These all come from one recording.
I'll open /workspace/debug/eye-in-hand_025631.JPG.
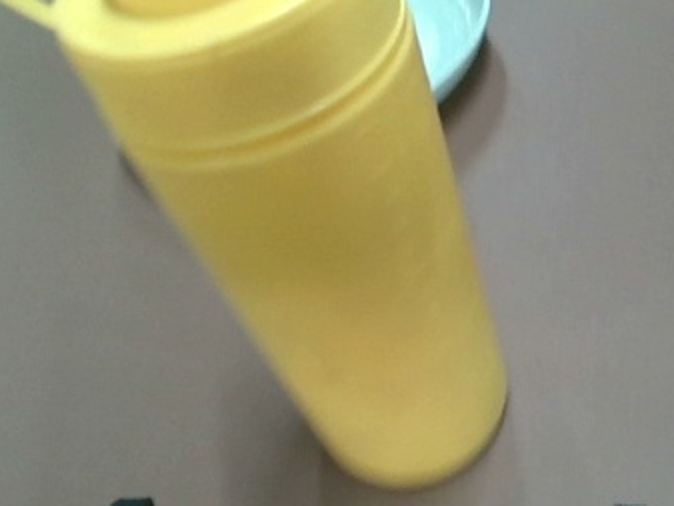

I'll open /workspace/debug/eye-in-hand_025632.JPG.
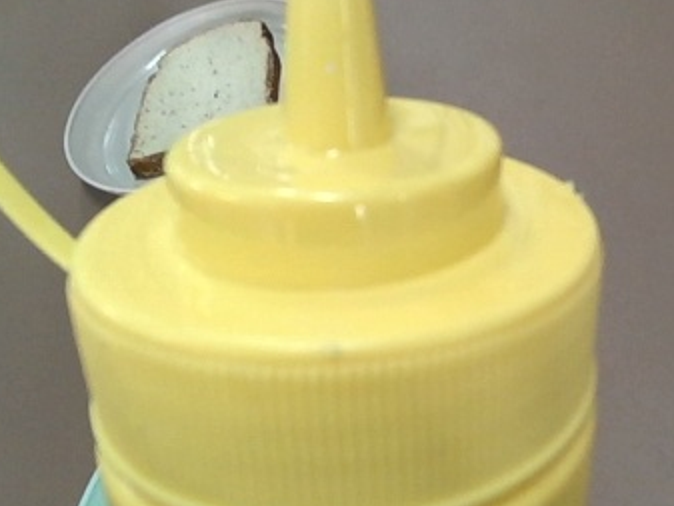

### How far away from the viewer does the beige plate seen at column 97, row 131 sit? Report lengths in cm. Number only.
57.9

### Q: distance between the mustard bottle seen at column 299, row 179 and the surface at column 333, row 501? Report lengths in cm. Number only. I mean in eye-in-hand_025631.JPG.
14.0

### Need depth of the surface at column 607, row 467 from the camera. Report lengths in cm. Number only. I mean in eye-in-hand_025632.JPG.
31.7

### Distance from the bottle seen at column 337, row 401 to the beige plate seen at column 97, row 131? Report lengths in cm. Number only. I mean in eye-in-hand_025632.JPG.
54.8

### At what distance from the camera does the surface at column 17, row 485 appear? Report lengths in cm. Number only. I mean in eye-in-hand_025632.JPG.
42.8

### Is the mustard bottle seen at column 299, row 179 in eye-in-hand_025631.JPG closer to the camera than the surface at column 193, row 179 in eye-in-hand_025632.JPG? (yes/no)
no

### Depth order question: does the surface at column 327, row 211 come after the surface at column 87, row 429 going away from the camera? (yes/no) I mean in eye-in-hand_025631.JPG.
no

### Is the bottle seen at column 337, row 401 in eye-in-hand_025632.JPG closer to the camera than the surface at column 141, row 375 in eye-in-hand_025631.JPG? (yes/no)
yes

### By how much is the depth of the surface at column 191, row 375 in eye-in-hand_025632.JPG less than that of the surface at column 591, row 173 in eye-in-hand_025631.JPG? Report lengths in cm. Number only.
23.5

